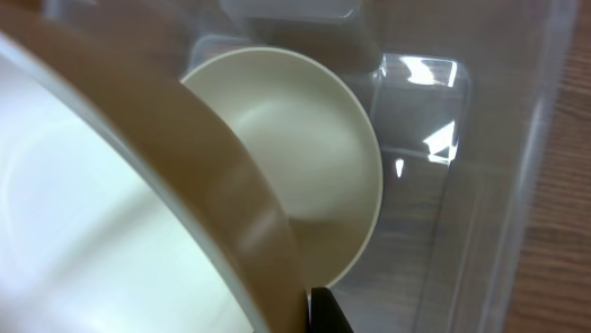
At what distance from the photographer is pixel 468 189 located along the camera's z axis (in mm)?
281

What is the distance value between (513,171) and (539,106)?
5.0 centimetres

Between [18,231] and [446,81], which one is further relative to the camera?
[446,81]

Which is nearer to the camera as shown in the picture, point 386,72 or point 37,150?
point 37,150

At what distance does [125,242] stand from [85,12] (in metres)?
0.183

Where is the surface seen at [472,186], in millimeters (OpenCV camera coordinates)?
(137, 16, 281)

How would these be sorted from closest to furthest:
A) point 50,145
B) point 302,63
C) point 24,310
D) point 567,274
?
1. point 50,145
2. point 24,310
3. point 302,63
4. point 567,274

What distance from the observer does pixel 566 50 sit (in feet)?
0.856

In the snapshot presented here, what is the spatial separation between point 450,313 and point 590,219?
122mm

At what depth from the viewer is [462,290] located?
0.927 feet

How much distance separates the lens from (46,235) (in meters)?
0.133

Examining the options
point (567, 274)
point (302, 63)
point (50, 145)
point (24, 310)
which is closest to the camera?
point (50, 145)

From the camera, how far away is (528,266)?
0.882 feet

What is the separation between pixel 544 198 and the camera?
0.871 ft

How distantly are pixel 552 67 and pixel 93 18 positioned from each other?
32.3 centimetres

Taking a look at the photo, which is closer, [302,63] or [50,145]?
[50,145]

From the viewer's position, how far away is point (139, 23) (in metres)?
0.277

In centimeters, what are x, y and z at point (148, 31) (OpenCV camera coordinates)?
(-11.4, -10.5, 28.7)

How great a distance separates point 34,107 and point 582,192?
0.325 metres

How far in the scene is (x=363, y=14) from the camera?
22.0cm

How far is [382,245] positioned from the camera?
0.986 feet

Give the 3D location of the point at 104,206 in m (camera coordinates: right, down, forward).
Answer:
(-0.066, 0.014, 0.126)

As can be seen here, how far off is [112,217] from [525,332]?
29.7cm
